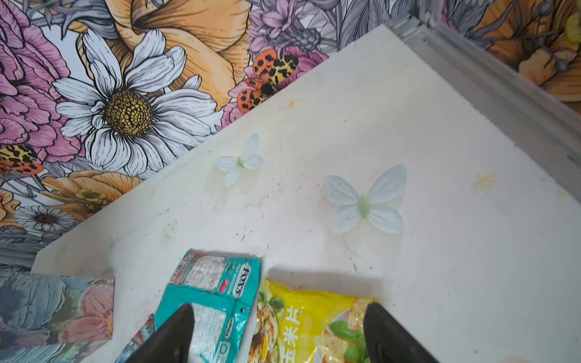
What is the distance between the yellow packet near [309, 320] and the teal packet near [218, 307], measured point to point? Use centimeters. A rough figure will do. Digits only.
12
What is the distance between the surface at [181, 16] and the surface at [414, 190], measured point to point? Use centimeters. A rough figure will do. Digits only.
41
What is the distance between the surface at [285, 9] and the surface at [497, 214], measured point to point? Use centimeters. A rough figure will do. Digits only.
40
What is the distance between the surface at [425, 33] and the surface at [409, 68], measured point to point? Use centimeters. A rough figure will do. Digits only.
10
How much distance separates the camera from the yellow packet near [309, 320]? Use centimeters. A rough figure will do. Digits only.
22
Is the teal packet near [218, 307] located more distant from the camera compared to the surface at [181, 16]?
no
